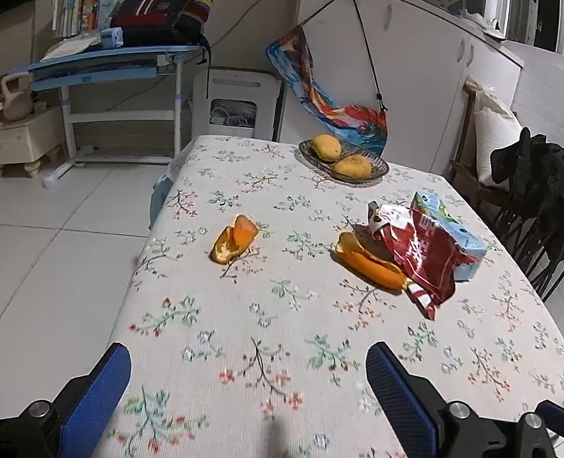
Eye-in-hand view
Operator: Is the surface at x=382, y=202 or the crumpled red snack wrapper at pixel x=421, y=247 the nearer one?
Robot: crumpled red snack wrapper at pixel x=421, y=247
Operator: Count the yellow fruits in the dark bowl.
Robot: two
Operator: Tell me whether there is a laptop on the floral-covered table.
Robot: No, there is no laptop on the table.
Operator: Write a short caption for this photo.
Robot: Peels and a wrapper left on a dining table
Operator: Depth of the blue desk at pixel x=116, y=65 from the viewer? Report lengths in cm.
Robot: 86.5
